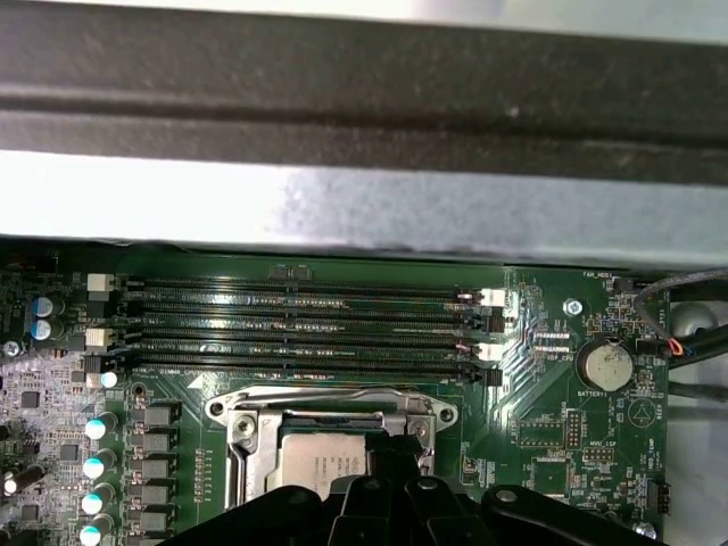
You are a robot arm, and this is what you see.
Q1. Is the round coin battery near <603, 366> nearer than 90 mm to the camera or not? Yes or no?
A1. no

Q2. The cpu near <321, 466> — depth? A rough figure will do. Reply in plain English.
A2. The distance between the lens and the cpu near <321, 466> is 176 mm.

Q3. Tell me how far into the scene the point at <131, 387> sits, measured from the camera. A rough figure will do. Reply in plain English.
A3. The picture puts the point at <131, 387> at a depth of 181 mm.

